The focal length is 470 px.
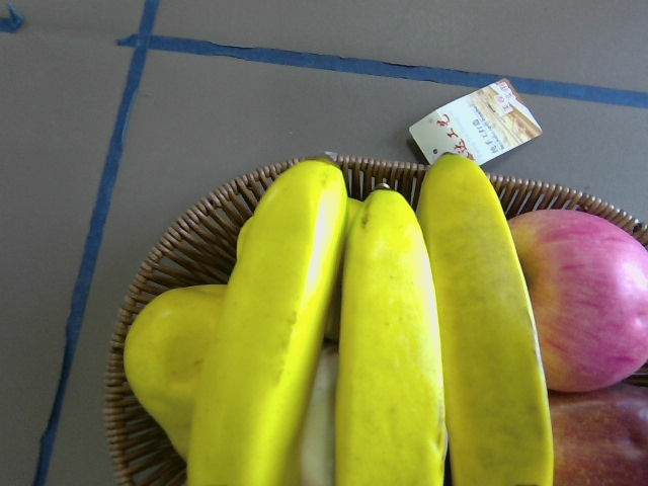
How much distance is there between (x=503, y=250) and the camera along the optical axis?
0.184m

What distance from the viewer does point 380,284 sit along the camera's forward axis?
0.171 metres

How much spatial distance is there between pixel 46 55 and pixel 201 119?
0.389 feet

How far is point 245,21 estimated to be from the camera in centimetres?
30.8

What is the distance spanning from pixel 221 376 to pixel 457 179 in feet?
0.417

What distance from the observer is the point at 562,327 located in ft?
0.617

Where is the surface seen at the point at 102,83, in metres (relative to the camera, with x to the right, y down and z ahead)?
(-0.146, -0.104, 0.307)

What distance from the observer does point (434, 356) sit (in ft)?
0.535

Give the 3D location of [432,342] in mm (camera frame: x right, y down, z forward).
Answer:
(38, 36, 164)

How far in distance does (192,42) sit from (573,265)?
0.861 ft

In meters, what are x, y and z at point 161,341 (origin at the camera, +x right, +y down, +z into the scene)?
(-0.069, 0.042, 0.198)

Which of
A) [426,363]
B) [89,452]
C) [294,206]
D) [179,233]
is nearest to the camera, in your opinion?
[426,363]

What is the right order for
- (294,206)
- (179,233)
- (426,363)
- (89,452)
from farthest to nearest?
(89,452), (179,233), (294,206), (426,363)

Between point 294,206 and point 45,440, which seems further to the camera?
point 45,440

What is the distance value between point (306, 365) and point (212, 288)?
74mm

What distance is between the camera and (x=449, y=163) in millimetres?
212

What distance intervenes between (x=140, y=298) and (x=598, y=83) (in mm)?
297

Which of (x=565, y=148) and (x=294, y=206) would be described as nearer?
(x=294, y=206)

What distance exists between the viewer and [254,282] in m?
0.175

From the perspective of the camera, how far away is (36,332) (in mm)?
287

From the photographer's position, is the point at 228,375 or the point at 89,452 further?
the point at 89,452

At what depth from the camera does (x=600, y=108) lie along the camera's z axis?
0.286m

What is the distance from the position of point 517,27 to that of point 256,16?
0.552ft
